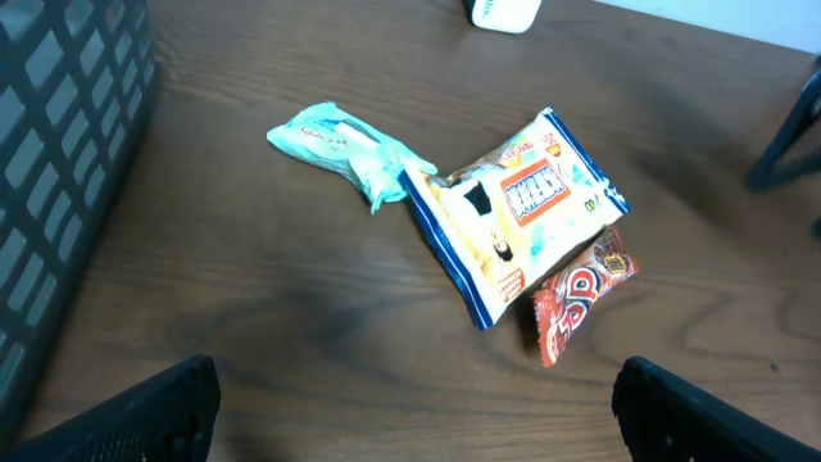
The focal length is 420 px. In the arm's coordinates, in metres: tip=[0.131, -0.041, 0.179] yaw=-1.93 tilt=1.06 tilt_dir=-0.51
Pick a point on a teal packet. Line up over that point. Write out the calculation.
Teal packet: at (326, 136)
Spot straight below the gripper: (325, 456)
Offset right in the picture: about -0.032 m
Offset up in the picture: about 0.228 m
Picture right, in the arm's axes = (cos(yaw), sin(yaw)) = (cos(-1.93), sin(-1.93)) = (-0.352, -0.936)
Picture up, in the arm's axes = (-sin(yaw), cos(yaw)) = (0.936, -0.352)
Move = offset right * picture right + offset up * picture up = -0.032 * (-0.352, -0.936) + 0.228 * (0.936, -0.352) = (0.225, -0.050) m
New position = tip + move = (0.131, -0.041) + (0.225, -0.050) = (0.356, -0.091) m
Distance to move = sqrt(0.225^2 + (-0.050)^2) = 0.230 m
Lined up to begin with (within 0.02 m)? 0.230 >= 0.02, so no
